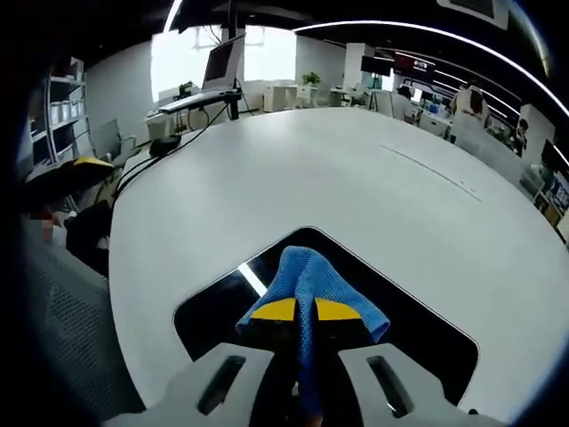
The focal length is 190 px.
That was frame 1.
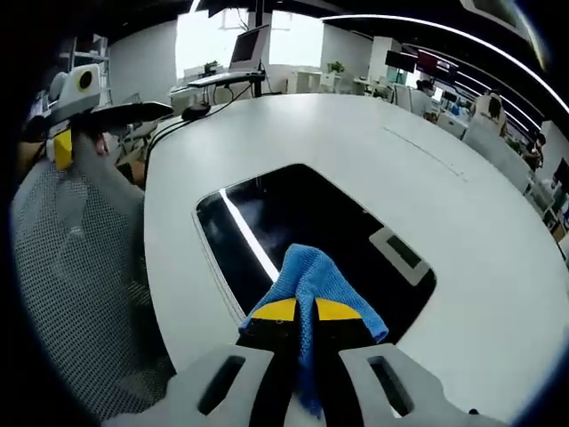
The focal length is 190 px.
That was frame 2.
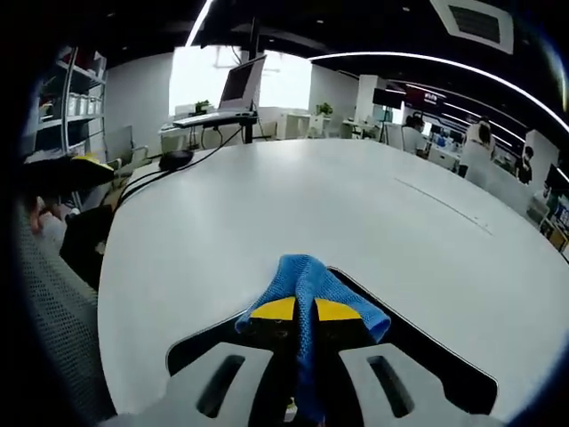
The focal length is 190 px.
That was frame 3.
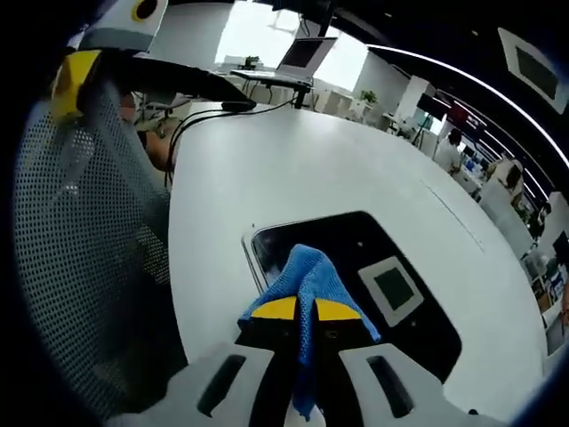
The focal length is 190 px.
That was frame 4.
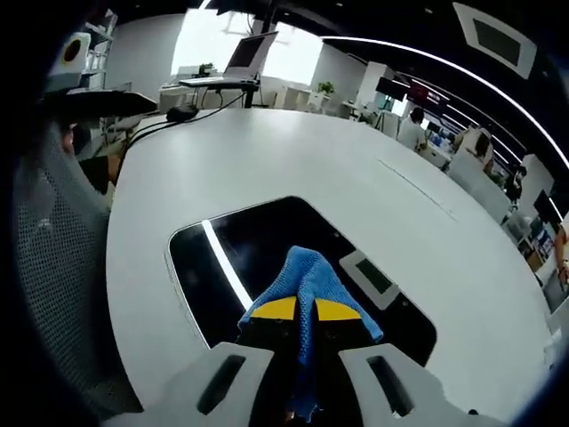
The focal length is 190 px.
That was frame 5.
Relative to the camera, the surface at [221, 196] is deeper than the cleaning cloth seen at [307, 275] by 3.1 inches.
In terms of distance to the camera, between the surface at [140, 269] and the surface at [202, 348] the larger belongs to the surface at [140, 269].
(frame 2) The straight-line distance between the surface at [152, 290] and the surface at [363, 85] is 181.5 inches.
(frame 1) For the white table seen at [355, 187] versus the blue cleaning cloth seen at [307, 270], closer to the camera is the blue cleaning cloth.
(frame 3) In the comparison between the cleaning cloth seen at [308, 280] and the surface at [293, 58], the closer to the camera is the cleaning cloth seen at [308, 280].
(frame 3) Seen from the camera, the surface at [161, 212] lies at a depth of 8.8 inches.
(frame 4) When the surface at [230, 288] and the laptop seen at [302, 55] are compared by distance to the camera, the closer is the surface at [230, 288].
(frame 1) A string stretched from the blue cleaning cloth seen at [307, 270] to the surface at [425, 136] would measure 33.4 inches.
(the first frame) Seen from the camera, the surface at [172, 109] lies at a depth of 17.2 inches.
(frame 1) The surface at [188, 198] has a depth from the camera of 9.0 inches.
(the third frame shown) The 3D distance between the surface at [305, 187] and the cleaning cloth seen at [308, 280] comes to 8.6 inches.
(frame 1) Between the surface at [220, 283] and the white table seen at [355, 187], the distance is 8.4 inches.
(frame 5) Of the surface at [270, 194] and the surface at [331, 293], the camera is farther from the surface at [270, 194].
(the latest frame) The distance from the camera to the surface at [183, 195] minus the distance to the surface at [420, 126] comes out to -63.9 inches.
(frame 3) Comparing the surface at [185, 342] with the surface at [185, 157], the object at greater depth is the surface at [185, 157].
